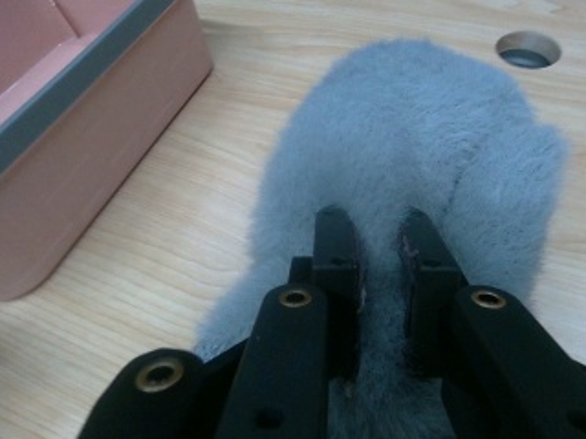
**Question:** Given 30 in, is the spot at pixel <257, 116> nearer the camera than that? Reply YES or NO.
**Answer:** YES

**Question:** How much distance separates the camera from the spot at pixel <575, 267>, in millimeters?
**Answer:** 206 mm

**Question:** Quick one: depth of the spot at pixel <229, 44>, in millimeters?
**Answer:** 370 mm

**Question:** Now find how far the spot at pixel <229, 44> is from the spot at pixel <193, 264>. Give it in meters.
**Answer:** 0.222 m

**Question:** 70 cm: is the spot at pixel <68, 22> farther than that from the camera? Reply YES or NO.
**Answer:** NO

